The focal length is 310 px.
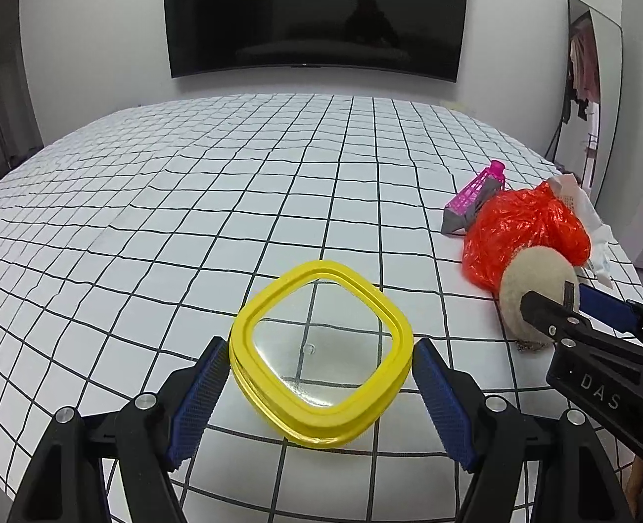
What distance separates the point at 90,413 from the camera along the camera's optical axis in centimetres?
13.2

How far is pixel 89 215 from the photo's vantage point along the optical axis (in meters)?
0.28

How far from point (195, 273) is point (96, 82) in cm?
203.8

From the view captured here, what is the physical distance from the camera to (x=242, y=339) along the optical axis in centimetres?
10.6

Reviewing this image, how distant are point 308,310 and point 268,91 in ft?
4.96

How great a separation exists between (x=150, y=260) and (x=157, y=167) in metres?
0.20

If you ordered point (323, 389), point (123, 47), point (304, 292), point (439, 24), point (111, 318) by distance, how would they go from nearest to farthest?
1. point (323, 389)
2. point (304, 292)
3. point (111, 318)
4. point (439, 24)
5. point (123, 47)

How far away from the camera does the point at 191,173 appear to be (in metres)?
0.35

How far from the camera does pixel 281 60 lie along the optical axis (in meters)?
1.17

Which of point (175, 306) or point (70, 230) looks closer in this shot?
point (175, 306)

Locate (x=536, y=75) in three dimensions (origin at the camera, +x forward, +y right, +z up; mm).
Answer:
(1015, 1074, 933)

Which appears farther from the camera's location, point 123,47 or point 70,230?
point 123,47

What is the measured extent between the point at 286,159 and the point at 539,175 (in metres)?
0.40

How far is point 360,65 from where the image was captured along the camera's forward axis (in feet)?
3.81

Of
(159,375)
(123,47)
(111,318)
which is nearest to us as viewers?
(159,375)

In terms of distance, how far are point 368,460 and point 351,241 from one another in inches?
6.76

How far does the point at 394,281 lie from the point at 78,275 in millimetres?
281

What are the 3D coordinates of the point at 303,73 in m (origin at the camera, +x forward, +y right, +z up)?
(1.255, -0.084, 0.898)

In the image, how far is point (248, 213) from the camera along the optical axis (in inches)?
11.11

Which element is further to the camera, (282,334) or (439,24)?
(439,24)

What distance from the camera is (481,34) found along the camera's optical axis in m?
0.97

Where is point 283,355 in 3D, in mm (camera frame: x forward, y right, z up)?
(105, -14, -34)

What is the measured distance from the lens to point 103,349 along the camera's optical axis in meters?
0.17
